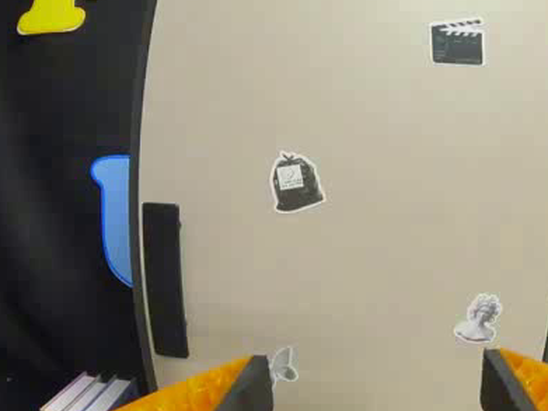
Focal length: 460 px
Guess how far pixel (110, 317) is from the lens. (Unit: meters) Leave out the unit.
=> 0.857
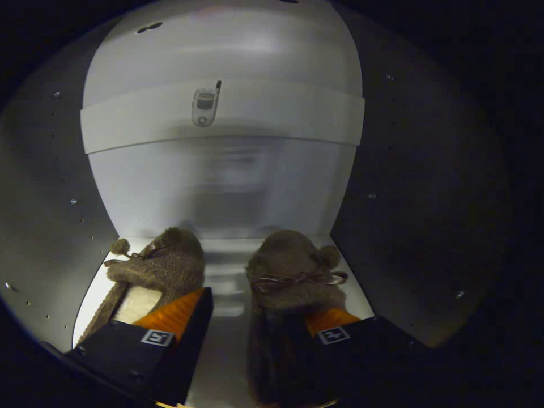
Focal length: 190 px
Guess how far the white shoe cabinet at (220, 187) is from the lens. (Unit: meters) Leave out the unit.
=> 0.203
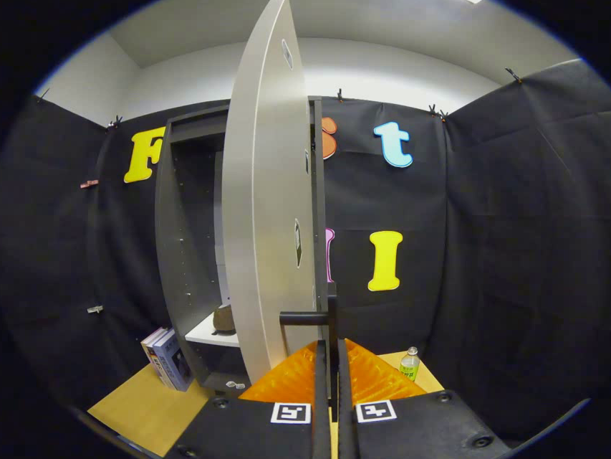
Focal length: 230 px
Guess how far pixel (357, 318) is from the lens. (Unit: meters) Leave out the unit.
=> 1.035
